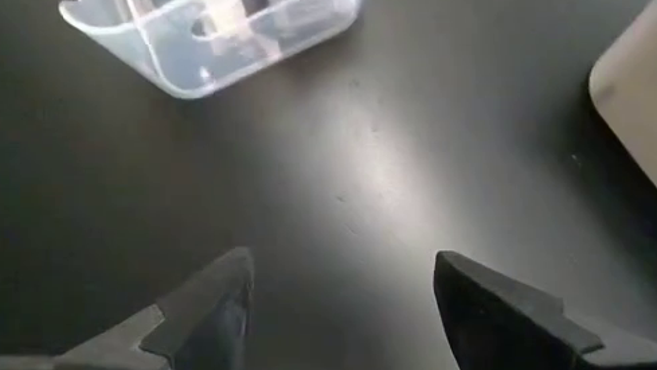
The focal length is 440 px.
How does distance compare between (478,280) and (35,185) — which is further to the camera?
(35,185)

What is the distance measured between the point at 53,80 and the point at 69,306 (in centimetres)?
12.8

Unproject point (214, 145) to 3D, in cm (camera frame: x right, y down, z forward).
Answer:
(-6.1, -2.1, 22.9)

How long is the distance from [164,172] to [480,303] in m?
0.186

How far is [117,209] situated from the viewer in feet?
0.729

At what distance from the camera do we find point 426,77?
0.775 ft

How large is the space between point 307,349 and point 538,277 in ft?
0.380

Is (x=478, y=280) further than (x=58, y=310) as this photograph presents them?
No

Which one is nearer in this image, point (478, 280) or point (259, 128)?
point (478, 280)

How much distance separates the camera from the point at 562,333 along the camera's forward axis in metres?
0.065

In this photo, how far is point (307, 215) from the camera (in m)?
0.220

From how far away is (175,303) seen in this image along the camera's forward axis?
7.3 centimetres

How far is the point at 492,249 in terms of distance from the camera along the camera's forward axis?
21.6 centimetres

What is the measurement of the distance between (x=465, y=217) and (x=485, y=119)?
0.053 meters

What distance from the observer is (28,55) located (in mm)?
243

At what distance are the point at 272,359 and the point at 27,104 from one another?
7.75 inches

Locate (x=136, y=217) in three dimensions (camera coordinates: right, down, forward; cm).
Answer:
(-10.1, 1.7, 22.1)

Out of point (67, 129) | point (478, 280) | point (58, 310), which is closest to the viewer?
point (478, 280)

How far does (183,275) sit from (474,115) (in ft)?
0.561

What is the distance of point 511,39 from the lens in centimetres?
24.0

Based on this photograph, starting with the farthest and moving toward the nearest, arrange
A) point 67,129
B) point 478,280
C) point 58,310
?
point 67,129
point 58,310
point 478,280

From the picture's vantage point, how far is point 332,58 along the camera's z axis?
0.240 meters

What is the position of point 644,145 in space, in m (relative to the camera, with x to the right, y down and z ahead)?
(0.150, -0.018, 0.215)
